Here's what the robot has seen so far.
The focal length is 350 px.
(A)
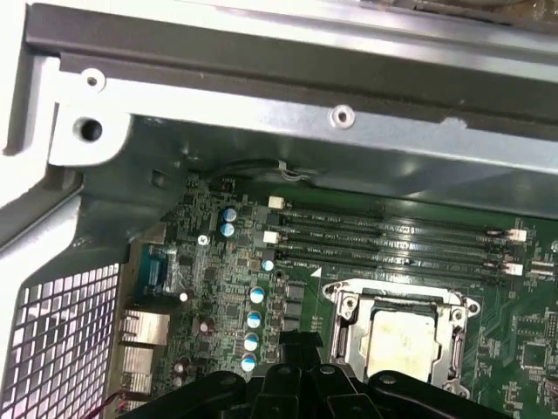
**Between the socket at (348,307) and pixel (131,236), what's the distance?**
13.5 cm

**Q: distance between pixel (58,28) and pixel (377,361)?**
22.1 cm

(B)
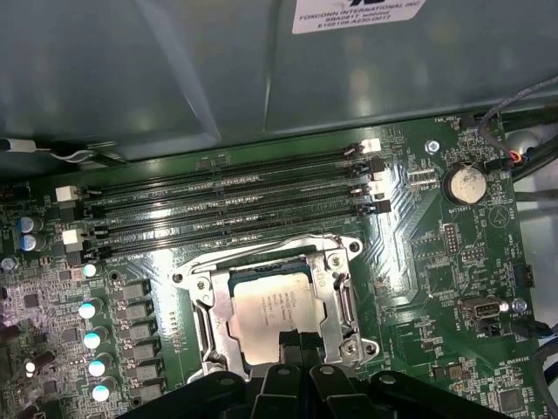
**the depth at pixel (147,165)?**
18.0 cm

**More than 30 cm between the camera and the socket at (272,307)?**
no

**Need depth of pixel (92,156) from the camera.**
16.5 cm

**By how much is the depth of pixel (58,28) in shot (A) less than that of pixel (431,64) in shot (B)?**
5.1 cm

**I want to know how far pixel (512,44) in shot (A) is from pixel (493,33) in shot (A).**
1.6 cm

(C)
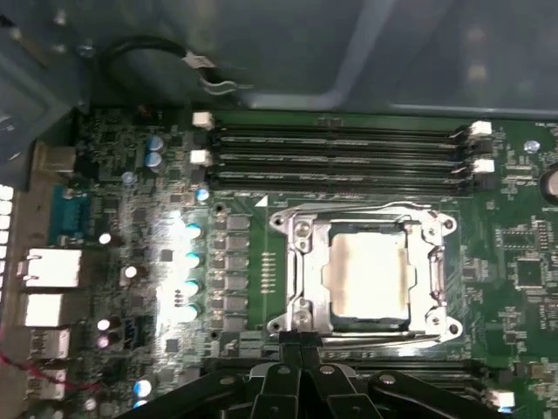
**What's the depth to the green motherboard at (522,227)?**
19.5 cm

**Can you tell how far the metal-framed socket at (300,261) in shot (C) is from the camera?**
18.3 cm

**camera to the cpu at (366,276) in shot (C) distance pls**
18.0 cm

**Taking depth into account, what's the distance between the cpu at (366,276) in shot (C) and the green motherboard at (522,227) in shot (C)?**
9.8 cm

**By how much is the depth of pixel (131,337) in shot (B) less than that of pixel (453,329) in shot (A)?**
4.4 cm

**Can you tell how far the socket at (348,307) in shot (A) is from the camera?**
21.4 cm

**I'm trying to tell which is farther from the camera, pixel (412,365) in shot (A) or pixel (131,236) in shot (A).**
pixel (412,365) in shot (A)

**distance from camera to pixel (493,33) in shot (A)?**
25.4 cm

